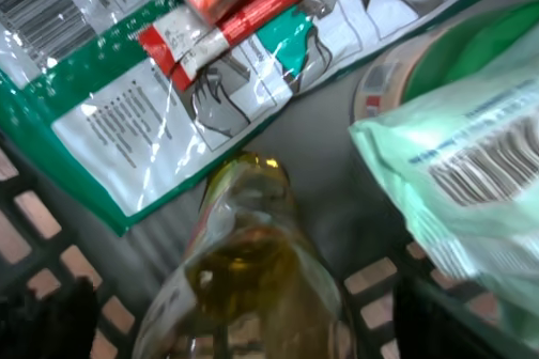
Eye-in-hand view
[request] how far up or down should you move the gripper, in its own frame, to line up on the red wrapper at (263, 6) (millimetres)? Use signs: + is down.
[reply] -70
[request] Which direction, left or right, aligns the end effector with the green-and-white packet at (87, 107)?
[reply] left
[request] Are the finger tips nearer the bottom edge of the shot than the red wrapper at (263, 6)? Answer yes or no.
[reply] Yes.
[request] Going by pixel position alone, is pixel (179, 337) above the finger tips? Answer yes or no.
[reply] No.
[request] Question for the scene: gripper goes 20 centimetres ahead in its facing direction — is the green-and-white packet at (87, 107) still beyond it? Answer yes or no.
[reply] No.
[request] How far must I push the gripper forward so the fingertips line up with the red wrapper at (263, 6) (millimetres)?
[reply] 98
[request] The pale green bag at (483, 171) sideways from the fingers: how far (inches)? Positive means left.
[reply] -2.0
